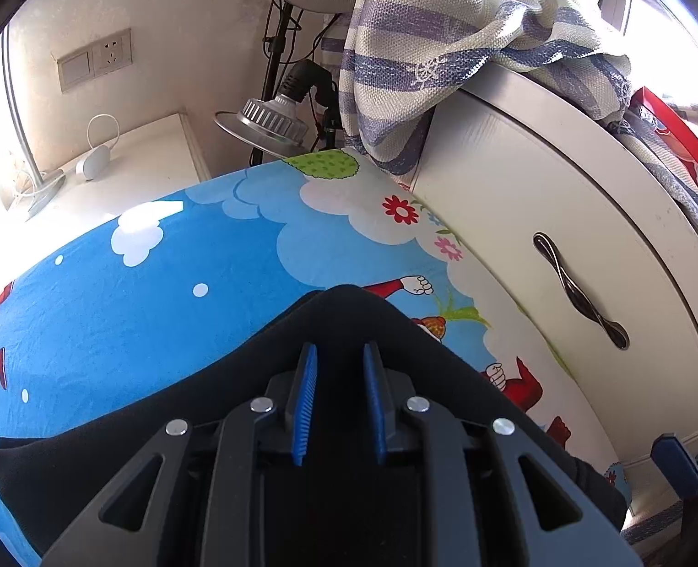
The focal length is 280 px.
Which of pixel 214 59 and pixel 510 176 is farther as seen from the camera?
pixel 214 59

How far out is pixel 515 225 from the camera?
0.697 ft

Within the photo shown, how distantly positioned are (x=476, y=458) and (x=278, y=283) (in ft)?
0.57

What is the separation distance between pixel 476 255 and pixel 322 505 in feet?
0.82

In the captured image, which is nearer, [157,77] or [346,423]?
[346,423]

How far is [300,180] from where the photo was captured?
0.28 m

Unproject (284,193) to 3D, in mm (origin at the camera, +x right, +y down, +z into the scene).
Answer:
(-63, -89, 265)

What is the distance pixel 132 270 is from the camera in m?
0.19

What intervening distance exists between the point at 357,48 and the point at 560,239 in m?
0.24

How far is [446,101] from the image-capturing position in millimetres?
211

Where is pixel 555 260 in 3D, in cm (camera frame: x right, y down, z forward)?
(16.4, -1.8, 18.0)

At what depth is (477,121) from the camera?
196 mm

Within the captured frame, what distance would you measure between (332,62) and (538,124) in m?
0.45

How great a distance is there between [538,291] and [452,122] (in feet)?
0.56

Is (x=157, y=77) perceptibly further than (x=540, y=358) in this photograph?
Yes

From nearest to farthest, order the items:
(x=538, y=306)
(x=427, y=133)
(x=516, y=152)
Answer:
(x=516, y=152) < (x=538, y=306) < (x=427, y=133)

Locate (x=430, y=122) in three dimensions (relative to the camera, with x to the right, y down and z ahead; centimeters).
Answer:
(8.1, -15.9, 24.1)

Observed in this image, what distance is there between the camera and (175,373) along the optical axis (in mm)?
150

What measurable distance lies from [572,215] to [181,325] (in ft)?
0.97

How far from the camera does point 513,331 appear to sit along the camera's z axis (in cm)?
21.2

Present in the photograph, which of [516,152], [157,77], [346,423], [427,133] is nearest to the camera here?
[346,423]

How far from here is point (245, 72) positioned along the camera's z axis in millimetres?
464

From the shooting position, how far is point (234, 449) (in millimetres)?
58
